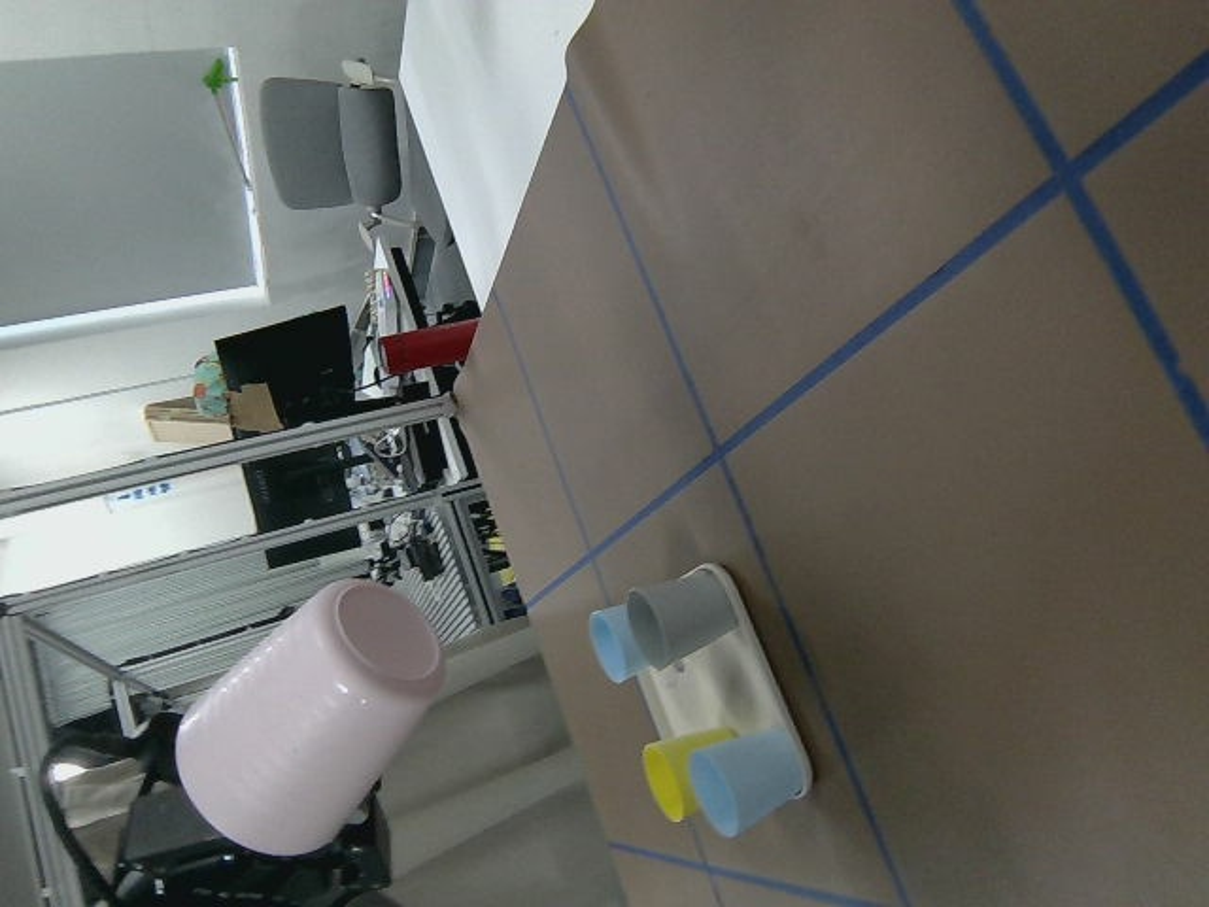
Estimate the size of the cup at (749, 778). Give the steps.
Actual span ≈ 10.3 cm
Endpoints: (698, 801), (800, 756)
Span in the image = sqrt((800 - 698)^2 + (801 - 756)^2) = 111 px
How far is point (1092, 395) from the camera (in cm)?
42.5
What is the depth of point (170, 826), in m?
0.391
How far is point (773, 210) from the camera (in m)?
0.615
